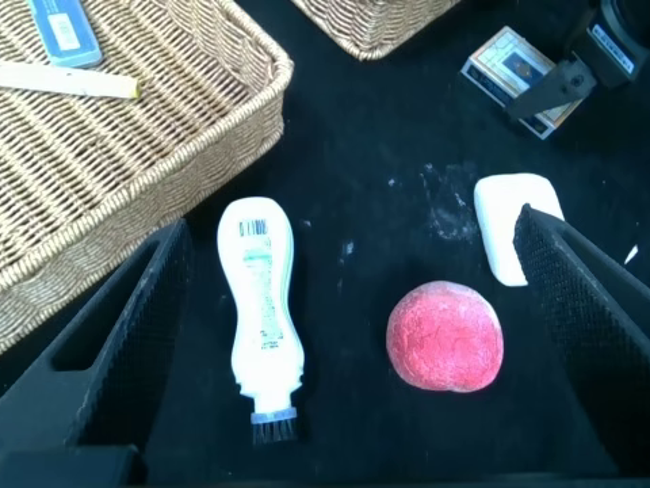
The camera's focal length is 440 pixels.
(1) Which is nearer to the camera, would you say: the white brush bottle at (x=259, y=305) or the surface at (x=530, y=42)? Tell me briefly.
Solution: Going with the white brush bottle at (x=259, y=305).
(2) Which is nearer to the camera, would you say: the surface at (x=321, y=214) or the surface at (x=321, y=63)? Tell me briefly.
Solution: Going with the surface at (x=321, y=214).
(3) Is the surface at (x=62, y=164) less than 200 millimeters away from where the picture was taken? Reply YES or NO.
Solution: NO
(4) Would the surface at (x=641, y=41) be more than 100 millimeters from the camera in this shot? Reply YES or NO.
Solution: YES
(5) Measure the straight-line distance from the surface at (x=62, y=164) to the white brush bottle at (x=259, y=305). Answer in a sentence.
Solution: That's roughly 175 millimeters.
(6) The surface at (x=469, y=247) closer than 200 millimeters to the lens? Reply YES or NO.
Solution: NO
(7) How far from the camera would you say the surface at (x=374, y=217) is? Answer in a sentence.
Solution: I'd say 333 millimeters.
